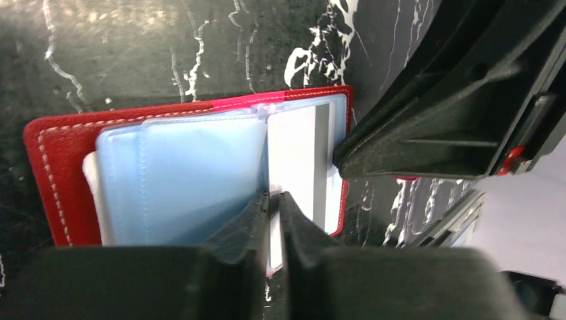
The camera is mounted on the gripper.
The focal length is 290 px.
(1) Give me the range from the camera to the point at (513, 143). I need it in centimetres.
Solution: It's about 14.3 centimetres away.
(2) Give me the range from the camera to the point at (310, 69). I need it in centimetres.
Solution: It's about 15.4 centimetres away.
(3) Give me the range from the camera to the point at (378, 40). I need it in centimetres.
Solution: It's about 19.2 centimetres away.
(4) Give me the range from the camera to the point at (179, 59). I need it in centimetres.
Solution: It's about 10.5 centimetres away.
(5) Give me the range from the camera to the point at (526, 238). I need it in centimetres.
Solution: It's about 55.6 centimetres away.
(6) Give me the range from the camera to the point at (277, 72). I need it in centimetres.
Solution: It's about 13.9 centimetres away.
